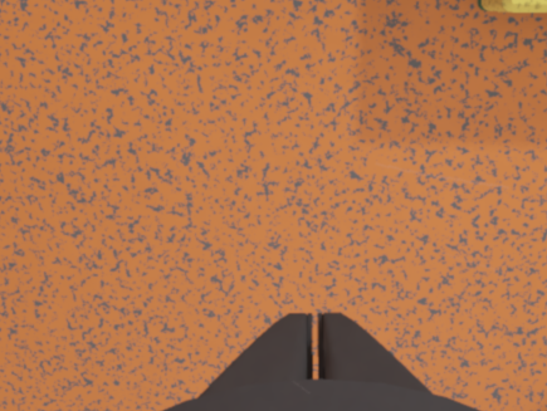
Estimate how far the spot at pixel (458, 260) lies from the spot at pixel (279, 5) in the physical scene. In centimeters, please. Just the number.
10.9
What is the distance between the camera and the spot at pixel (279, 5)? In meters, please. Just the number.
0.189
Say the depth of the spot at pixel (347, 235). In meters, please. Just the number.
0.211
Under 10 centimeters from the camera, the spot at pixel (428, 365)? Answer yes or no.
No.
